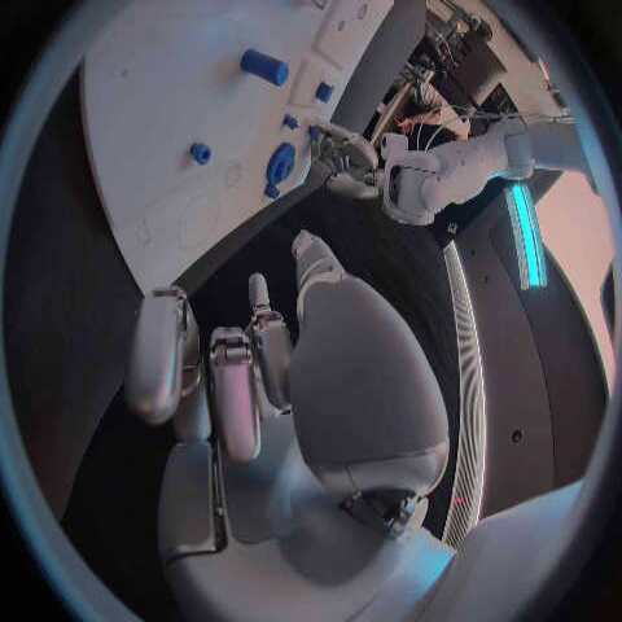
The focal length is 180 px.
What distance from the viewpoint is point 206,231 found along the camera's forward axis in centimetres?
20.3

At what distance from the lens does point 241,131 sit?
14.2 cm

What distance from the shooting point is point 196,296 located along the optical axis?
27.6 cm

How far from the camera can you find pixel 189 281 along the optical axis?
0.811 ft

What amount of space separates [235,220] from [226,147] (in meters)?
0.118

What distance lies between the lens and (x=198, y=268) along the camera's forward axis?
259mm

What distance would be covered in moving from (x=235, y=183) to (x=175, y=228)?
0.090m

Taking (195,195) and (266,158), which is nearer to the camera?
(195,195)

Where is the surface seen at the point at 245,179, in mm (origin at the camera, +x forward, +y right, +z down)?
(208, -83, -144)

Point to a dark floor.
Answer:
[518,390]

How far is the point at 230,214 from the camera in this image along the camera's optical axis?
0.751ft

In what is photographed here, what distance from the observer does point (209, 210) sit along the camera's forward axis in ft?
0.599

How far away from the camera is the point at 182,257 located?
0.606ft

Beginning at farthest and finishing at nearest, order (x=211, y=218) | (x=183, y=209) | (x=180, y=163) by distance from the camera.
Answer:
(x=211, y=218), (x=183, y=209), (x=180, y=163)

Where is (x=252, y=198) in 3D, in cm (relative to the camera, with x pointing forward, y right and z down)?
(25.6, -8.7, -14.5)

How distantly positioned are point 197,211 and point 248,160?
82 millimetres

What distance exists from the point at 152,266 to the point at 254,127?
167mm

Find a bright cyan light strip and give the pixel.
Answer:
(525, 233)

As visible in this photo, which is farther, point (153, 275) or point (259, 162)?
point (259, 162)
